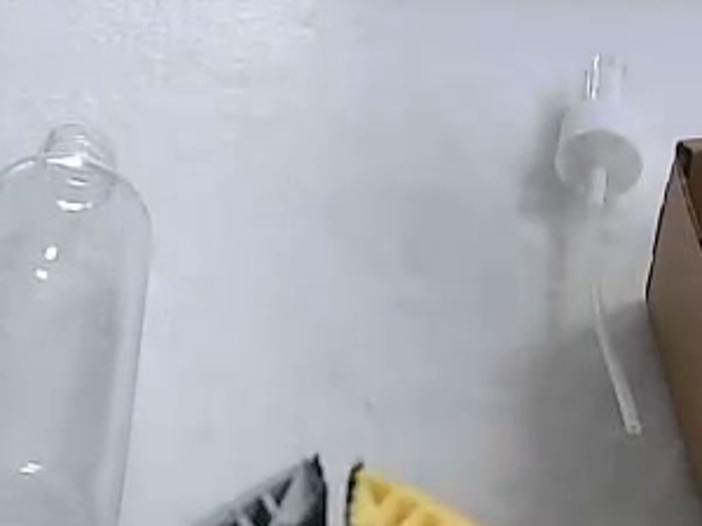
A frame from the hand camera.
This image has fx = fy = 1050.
So how far away from us is the uncapped bottle at pixel (40, 349) in this picture? Roughly is fine. 26 centimetres.
So how far away from us is the spot at pixel (242, 244) in this picture? Roughly is fine. 28 centimetres.
So how far away from us is the spot at pixel (672, 94) in this picture? Roughly is fine. 32 centimetres.
So how far away from us is the spot at pixel (66, 120) in this picture? Roughly is fine. 33 centimetres.
